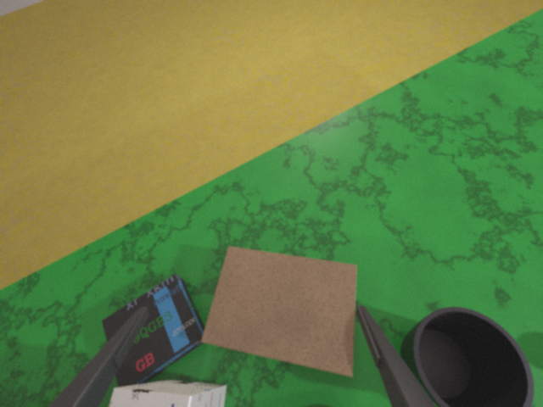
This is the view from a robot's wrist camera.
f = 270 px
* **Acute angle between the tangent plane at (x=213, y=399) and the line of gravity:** 0°
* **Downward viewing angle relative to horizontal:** 59°
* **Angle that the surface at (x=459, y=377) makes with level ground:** 0°
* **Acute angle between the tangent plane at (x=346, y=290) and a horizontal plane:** 0°
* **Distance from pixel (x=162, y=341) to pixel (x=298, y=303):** 134 mm
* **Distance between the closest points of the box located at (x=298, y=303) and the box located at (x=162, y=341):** 5 mm
